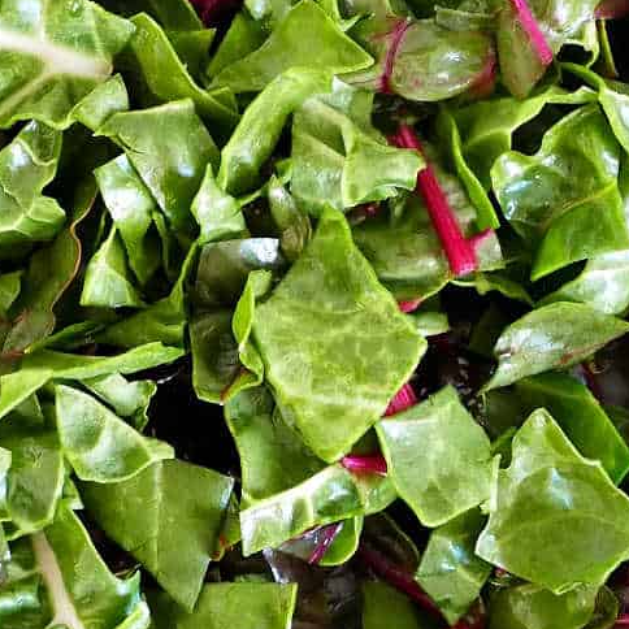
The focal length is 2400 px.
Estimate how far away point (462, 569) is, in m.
0.478
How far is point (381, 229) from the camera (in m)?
0.475
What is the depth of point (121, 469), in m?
0.465
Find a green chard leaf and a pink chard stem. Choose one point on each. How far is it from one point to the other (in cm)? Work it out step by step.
Green chard leaf: pixel (560, 513), depth: about 46.9 cm
Pink chard stem: pixel (438, 208), depth: about 47.3 cm
Difference in the image plane: about 6.4 cm
Depth difference = 47.3 - 46.9 = 0.4 cm
Distance = sqrt(difference in the image plane^2 + depth difference^2) = sqrt(6.4^2 + 0.4^2) = 6.4 cm
